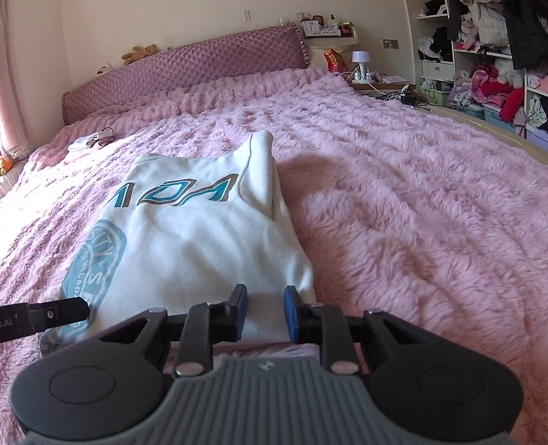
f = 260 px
Prompt: Which of the two, pixel (183, 80) or pixel (173, 144), is further from the camera?
Response: Pixel (183, 80).

Prompt: What's the difference between how far pixel (423, 74) is and how far pixel (297, 196) is from the camera? (Unit: metres)
Response: 1.80 metres.

Prompt: Is the separation between pixel (235, 45) and the camera under 0.9 metres? (Y/N)
Response: N.

Prompt: For pixel (416, 90) and pixel (323, 41), whose distance to the camera is larger?
Response: Pixel (323, 41).

Prompt: Estimate the true distance between pixel (173, 144) and pixel (323, 41). (Unit: metres)
Response: 1.73 metres.

Prompt: distance pixel (235, 45) and pixel (297, 196)
(Unit: metres)
Response: 1.93 metres.

Prompt: Distance of pixel (183, 80) relative to pixel (416, 90)? (Unit: metres)
Response: 1.61 metres.

